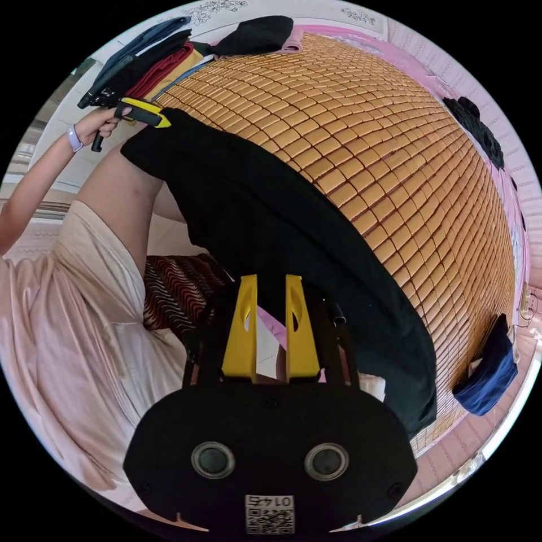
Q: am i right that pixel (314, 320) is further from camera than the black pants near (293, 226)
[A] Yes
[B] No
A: [B] No
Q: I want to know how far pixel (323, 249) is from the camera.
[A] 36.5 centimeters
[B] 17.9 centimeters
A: [B] 17.9 centimeters
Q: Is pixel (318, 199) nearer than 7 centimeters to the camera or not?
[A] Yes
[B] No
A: [B] No
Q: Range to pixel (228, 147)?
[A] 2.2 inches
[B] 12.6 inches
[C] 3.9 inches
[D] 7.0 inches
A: [D] 7.0 inches
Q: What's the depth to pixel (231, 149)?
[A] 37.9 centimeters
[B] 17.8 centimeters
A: [B] 17.8 centimeters
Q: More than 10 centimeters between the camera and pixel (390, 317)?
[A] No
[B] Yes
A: [B] Yes
